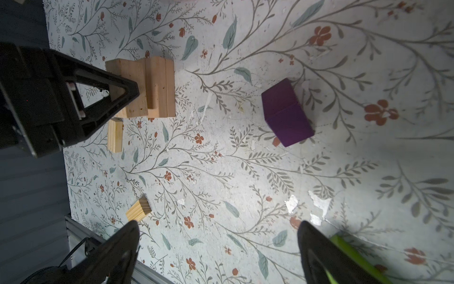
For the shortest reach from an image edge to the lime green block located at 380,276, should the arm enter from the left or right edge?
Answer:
right
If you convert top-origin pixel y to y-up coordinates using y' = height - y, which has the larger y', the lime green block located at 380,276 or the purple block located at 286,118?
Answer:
the purple block
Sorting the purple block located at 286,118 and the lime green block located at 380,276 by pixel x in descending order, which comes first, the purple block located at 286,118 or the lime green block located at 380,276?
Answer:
the lime green block
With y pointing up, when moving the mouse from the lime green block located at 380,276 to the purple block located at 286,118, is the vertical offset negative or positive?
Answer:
positive
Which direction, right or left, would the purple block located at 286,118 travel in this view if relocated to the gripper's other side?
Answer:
left
